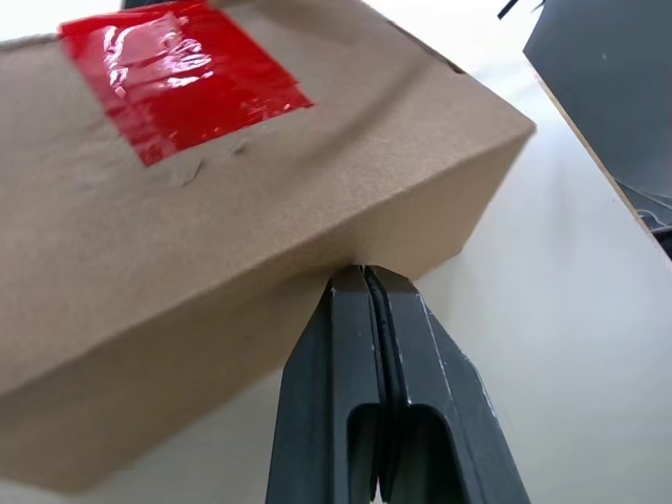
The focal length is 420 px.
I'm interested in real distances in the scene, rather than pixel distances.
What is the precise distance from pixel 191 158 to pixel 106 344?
4.2 cm

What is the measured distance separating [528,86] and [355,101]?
0.197m

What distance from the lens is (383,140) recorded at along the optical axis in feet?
0.320

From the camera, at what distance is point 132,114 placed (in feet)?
0.308

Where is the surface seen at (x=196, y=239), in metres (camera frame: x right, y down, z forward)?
(-0.025, -0.002, 0.075)

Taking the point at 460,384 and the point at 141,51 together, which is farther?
the point at 141,51

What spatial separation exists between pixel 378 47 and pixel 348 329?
0.095 m

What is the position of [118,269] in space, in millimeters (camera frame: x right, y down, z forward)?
(-37, 3, 70)

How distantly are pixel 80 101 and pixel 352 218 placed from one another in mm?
70

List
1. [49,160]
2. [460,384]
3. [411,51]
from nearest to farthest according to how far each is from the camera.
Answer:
[460,384], [49,160], [411,51]

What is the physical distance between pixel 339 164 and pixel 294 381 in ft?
0.161

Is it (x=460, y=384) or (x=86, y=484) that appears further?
(x=86, y=484)

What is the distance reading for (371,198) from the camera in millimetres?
85

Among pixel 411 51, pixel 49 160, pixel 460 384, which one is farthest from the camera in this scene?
pixel 411 51

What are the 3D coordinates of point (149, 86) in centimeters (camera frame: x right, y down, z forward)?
(-4.5, -4.1, 10.0)

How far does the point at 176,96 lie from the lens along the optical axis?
99mm

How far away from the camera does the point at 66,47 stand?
0.350 ft

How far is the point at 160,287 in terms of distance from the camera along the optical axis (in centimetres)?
6.9

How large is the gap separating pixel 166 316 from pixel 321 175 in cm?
4.2

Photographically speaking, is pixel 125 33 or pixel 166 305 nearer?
pixel 166 305

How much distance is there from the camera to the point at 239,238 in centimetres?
7.6

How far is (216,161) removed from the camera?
88 millimetres

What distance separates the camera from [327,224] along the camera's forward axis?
0.263 ft
